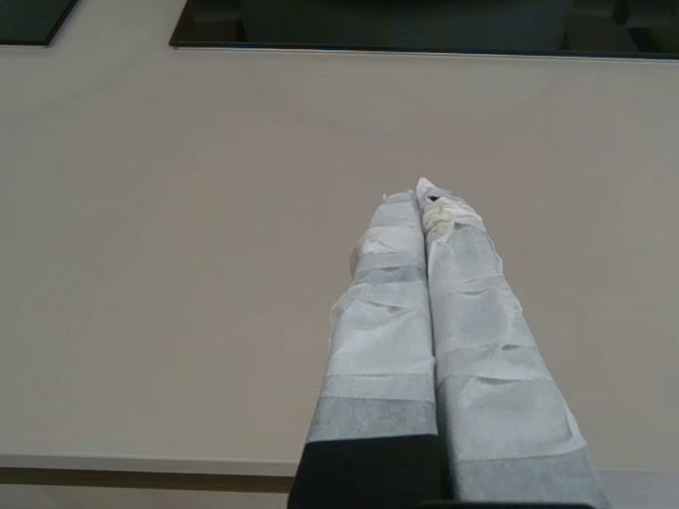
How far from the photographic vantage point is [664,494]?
0.20m

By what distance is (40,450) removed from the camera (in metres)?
0.22

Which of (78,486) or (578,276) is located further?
(578,276)

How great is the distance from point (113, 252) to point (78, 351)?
0.163 ft

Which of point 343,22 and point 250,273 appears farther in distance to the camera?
point 343,22

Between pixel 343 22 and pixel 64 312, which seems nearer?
pixel 64 312

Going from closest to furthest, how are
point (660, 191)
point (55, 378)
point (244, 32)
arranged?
point (55, 378)
point (660, 191)
point (244, 32)

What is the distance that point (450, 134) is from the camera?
12.16 inches

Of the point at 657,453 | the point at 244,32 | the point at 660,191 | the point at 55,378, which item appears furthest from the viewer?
the point at 244,32

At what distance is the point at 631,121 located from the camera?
30.7 cm

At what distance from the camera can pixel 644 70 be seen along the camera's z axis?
333 millimetres

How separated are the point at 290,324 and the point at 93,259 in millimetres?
99

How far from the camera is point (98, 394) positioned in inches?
9.22

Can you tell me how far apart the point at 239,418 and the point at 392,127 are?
171mm

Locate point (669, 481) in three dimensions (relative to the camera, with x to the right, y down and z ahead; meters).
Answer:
(0.115, 0.079, 0.199)

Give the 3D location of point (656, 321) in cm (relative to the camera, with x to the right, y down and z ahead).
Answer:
(13.2, 2.8, 23.7)

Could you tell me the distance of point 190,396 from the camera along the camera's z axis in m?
0.23

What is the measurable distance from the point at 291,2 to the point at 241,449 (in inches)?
11.64

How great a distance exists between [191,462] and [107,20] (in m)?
0.30

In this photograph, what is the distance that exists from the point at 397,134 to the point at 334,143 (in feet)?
0.11

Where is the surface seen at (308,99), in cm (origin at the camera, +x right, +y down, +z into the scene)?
(-1.7, -8.8, 33.2)

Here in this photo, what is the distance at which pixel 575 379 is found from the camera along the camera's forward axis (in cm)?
22.5

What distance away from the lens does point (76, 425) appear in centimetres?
22.7
